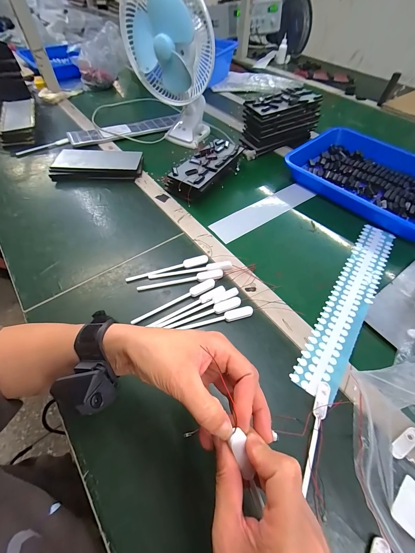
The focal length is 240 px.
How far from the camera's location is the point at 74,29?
1.299m

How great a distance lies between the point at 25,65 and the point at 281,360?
147.5 centimetres

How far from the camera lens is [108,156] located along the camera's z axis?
1.915 feet

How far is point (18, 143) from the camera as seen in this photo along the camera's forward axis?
634 mm

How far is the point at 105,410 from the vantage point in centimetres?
29.7

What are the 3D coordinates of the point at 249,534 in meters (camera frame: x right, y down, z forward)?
(0.027, 0.168, 0.155)

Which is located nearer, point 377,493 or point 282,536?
point 282,536

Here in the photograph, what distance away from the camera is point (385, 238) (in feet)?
1.585

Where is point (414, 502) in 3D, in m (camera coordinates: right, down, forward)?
(0.210, 0.229, 0.241)

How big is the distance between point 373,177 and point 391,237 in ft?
0.597

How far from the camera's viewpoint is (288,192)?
0.569m

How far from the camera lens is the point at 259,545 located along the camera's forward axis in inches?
5.62

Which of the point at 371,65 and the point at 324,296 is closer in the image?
the point at 324,296

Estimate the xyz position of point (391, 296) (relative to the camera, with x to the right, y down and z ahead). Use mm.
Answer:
(307, 34, 398)

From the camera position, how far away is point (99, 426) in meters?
0.288

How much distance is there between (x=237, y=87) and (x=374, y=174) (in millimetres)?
668

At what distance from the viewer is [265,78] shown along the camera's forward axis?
894 millimetres

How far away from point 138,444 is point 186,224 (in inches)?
14.79

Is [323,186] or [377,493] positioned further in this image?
[323,186]

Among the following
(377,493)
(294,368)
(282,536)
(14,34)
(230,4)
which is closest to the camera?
(282,536)

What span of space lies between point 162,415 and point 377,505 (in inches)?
9.35

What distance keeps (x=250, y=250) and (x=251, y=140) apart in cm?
36.0

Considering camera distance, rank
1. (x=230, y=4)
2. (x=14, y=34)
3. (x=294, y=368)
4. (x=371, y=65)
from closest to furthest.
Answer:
1. (x=294, y=368)
2. (x=230, y=4)
3. (x=14, y=34)
4. (x=371, y=65)
